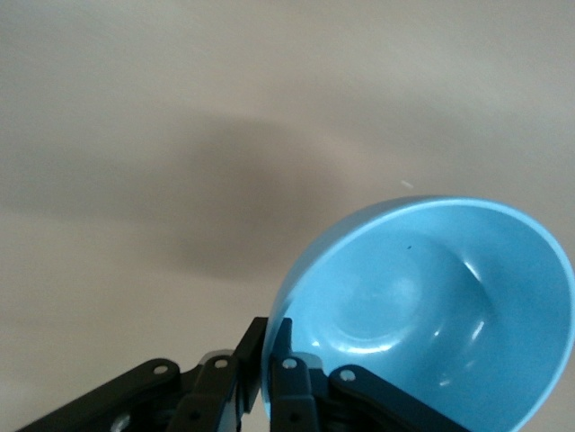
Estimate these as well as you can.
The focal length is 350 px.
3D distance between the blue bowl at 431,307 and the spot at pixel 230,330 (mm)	201
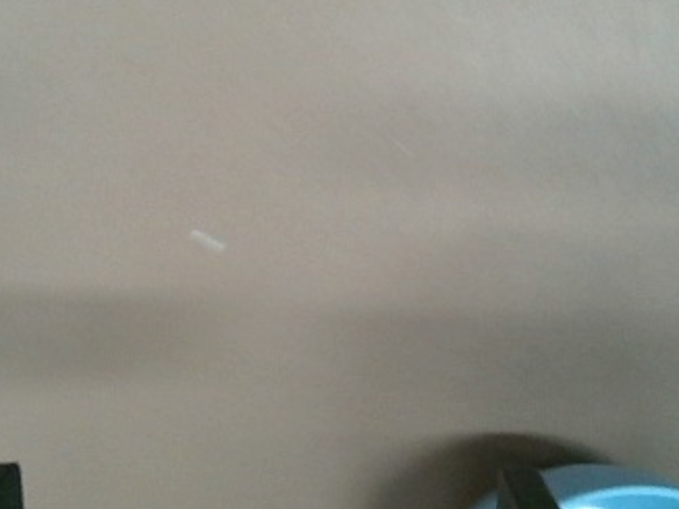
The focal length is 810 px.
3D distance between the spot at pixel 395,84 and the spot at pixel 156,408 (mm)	145
